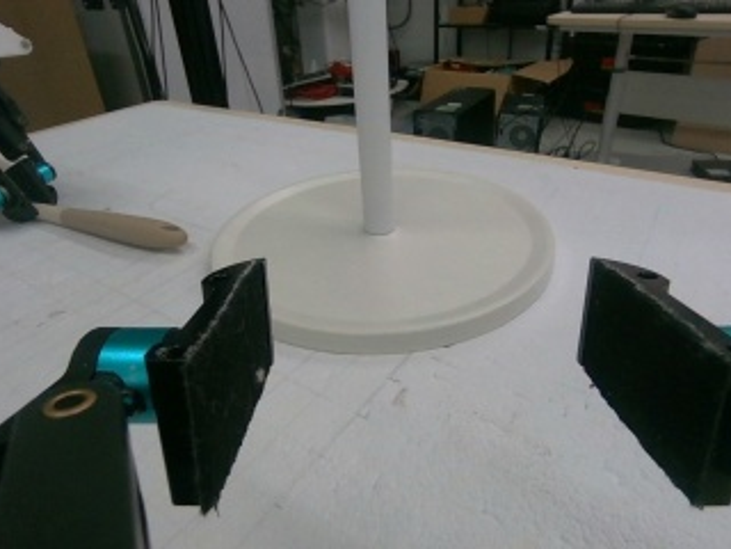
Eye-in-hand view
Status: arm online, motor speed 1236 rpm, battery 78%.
### how far apart the spot at x=113, y=227 and the spot at pixel x=444, y=314
In millimetres, please. Answer in JSON.
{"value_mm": 235}

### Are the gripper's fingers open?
Yes, they are apart.

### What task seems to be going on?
Two robot arms seem to be working at a table, with one at the left by a utensil and the other facing a white stand, though the exact task isn't clear.

### please estimate depth for the spot at x=113, y=227
In millimetres, please. Answer in JSON.
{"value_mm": 335}

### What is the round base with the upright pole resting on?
A white tabletop.

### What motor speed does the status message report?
The reported motor speed is 1236 rpm.

